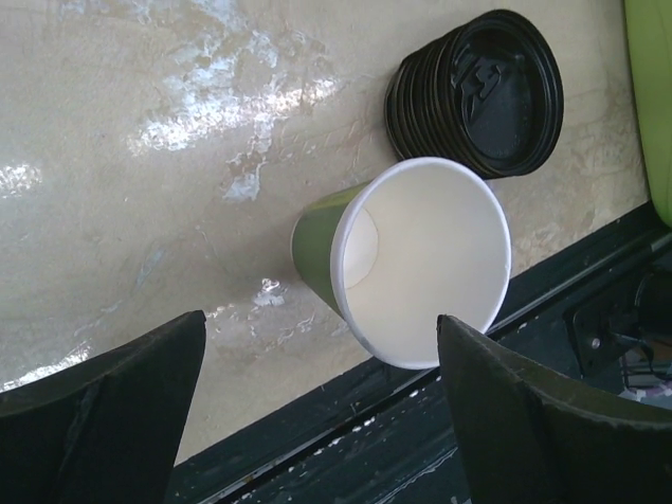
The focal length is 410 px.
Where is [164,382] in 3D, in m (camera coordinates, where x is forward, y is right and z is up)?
(0.113, -0.047, -0.036)

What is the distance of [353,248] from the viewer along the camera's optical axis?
279 millimetres

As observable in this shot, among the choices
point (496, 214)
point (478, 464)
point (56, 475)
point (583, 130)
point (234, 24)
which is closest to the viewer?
point (56, 475)

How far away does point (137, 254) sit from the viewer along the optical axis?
230mm

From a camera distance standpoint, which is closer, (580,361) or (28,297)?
(28,297)

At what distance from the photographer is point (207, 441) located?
10.03 inches

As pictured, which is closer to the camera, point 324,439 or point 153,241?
point 153,241

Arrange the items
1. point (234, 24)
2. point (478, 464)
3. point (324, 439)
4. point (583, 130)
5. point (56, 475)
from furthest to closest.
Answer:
point (583, 130) > point (324, 439) > point (234, 24) > point (478, 464) > point (56, 475)

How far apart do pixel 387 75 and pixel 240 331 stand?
0.635ft

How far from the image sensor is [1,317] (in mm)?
209

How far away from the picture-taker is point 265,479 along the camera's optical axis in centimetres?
27.1

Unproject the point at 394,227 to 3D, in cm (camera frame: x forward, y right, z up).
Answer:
(26.2, 3.7, 1.6)

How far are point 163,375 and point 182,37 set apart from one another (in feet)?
0.637

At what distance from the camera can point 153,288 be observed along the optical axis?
0.235 m

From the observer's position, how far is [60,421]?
72 millimetres

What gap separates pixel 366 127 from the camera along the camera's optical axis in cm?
27.5

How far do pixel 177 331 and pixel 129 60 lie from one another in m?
0.170

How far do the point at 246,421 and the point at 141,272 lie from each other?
0.115 m

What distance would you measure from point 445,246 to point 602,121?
25.5cm

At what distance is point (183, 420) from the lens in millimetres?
127

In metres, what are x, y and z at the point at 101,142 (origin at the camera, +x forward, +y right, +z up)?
(0.218, -0.124, 0.058)

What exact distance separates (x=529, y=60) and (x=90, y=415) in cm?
28.3
